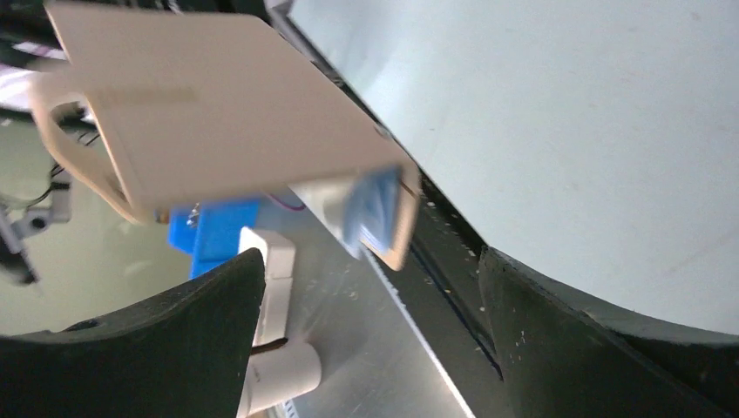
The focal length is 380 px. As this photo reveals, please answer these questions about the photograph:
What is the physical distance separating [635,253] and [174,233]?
813 millimetres

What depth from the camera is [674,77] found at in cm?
27.7

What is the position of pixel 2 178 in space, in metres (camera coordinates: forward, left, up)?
(0.695, 0.692, 0.059)

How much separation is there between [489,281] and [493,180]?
0.889 ft

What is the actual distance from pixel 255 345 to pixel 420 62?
20.41 inches

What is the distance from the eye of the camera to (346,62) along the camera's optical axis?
21.99 inches

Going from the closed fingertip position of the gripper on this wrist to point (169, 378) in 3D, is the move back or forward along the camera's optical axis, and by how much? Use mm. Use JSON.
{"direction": "back", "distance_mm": 71}

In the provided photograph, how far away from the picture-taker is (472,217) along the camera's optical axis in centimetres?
40.3

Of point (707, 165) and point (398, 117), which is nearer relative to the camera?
point (707, 165)

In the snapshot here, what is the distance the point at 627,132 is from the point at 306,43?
1.695 feet

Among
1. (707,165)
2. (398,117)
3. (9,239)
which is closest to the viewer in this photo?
(707,165)

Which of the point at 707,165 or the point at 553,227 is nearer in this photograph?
the point at 707,165

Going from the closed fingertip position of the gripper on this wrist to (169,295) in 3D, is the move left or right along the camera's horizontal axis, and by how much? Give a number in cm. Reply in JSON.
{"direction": "left", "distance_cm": 5.1}

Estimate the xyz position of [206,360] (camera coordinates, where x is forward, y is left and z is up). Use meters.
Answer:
(0.095, 0.042, -0.038)

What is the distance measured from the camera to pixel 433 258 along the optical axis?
437mm

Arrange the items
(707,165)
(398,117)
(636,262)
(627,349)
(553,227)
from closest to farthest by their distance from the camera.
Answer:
(627,349) < (707,165) < (636,262) < (553,227) < (398,117)

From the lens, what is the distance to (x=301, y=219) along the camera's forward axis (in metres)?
0.64

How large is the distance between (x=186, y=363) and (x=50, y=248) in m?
1.50

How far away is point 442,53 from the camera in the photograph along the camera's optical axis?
0.43 metres

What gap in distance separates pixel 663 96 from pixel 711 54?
0.04m

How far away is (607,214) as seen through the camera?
30.9cm

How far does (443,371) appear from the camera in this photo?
16.75 inches

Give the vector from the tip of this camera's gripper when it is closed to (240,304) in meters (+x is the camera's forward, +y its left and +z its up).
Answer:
(-0.031, 0.041, -0.013)

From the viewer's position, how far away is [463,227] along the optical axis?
1.352 feet

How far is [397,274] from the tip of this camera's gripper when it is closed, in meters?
0.33

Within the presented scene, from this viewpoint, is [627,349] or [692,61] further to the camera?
[692,61]

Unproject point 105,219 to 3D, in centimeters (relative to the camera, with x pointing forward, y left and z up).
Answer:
(127.5, 91.9, -2.9)
